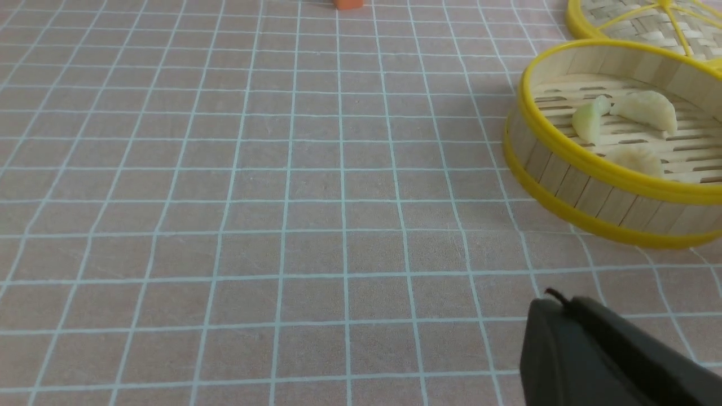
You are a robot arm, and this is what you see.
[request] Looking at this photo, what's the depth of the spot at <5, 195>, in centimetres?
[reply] approx. 41.7 cm
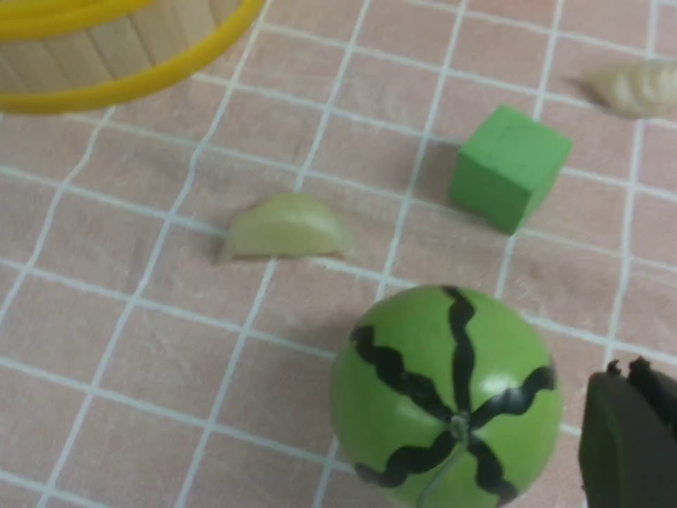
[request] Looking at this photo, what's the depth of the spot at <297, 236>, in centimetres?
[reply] approx. 26.3 cm
